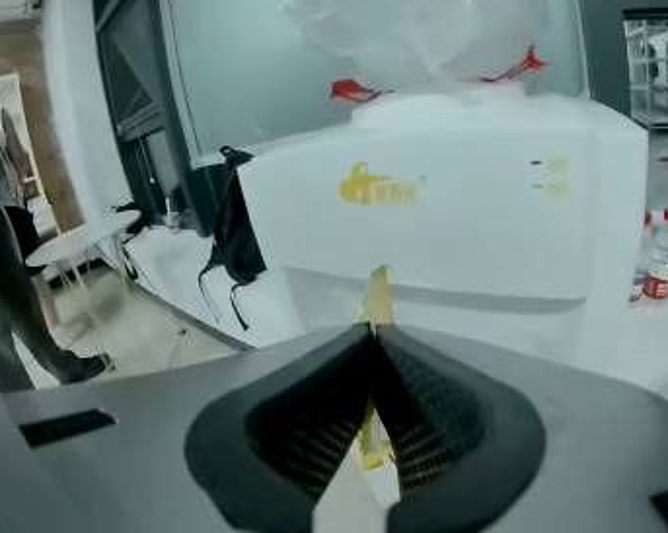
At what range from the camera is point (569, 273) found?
154 millimetres

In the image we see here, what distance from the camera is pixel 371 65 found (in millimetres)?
201

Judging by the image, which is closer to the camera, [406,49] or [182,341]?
[406,49]

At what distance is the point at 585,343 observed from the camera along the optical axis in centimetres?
17.9

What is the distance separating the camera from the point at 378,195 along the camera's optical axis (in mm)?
194

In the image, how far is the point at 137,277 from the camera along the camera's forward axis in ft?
6.392

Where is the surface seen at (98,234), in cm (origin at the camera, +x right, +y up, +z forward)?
(-95.1, 7.1, 105.3)

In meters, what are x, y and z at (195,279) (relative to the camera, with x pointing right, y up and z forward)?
(-0.620, -0.076, 1.321)

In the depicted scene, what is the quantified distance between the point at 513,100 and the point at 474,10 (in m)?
0.089

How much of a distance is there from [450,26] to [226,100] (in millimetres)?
1338

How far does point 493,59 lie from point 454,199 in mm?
120

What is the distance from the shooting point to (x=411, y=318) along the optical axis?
25.3cm

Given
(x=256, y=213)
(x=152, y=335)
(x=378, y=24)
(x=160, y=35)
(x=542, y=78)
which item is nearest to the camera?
(x=378, y=24)

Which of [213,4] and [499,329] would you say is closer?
[499,329]

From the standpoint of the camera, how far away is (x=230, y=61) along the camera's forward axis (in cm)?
105.5

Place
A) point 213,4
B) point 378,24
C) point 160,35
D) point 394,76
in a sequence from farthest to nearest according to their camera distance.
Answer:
1. point 160,35
2. point 213,4
3. point 394,76
4. point 378,24

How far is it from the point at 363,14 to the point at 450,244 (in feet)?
0.560

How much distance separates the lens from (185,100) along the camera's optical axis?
133.9 cm

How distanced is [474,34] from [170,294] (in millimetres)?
1812

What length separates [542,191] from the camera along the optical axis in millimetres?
137

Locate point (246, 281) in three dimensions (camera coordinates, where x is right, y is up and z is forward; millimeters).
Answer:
(-325, -61, 1117)

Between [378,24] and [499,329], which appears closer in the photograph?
[378,24]

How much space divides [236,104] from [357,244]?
4.123 feet
